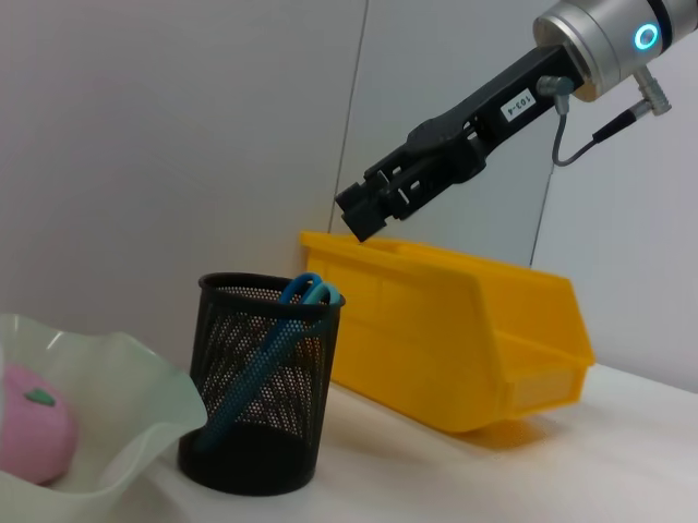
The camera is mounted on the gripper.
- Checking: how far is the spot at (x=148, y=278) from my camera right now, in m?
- Somewhere near 0.474 meters.
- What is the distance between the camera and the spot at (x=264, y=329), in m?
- Roughly 0.337 meters from the viewpoint.
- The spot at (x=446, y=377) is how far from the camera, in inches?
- It's 18.6 inches away.
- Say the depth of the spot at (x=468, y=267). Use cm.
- Looks like 59.8 centimeters.
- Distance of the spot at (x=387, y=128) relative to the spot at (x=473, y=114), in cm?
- About 25.3 centimeters apart.
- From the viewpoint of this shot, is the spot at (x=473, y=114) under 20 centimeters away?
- no
